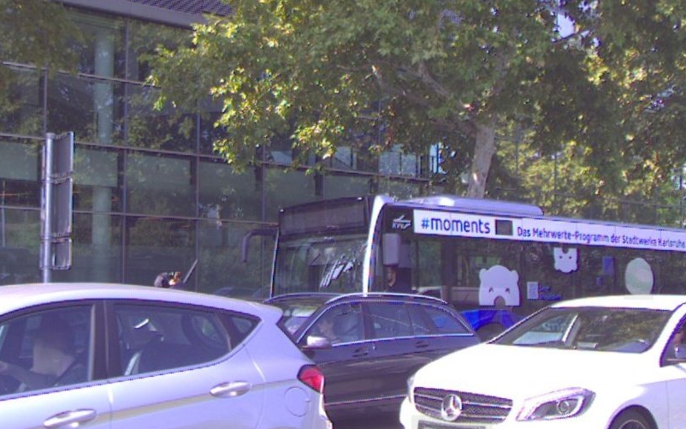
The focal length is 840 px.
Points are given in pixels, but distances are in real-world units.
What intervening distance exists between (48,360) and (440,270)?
33.1 feet

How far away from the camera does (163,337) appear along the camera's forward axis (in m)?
5.65

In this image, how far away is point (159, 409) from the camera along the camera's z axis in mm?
4045

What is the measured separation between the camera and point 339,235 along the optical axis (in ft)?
43.4

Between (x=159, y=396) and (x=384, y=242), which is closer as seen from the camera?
(x=159, y=396)

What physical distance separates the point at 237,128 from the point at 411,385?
42.4 feet

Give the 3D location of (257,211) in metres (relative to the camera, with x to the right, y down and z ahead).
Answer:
(-2.92, -0.11, 28.43)

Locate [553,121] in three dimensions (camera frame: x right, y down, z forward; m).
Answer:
(5.57, -2.39, 24.79)

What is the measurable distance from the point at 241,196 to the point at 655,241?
19228 millimetres

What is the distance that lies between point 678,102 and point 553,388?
936 inches

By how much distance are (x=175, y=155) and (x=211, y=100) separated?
1371 cm

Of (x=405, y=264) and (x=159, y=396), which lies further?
(x=405, y=264)

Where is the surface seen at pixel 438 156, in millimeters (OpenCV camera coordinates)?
(2745, -1662, 26556)

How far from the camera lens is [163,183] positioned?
38.2m

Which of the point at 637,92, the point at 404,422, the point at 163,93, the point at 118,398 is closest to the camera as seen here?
the point at 118,398

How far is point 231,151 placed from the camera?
69.8ft

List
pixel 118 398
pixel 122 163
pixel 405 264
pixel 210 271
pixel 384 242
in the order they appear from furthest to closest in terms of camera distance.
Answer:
pixel 210 271 → pixel 122 163 → pixel 405 264 → pixel 384 242 → pixel 118 398

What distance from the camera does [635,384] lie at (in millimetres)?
6618

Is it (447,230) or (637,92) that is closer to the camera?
(447,230)

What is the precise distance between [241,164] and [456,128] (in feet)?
17.5

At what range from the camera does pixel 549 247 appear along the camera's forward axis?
51.6 feet

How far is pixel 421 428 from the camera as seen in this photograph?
21.6ft

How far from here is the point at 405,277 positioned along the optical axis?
45.8ft
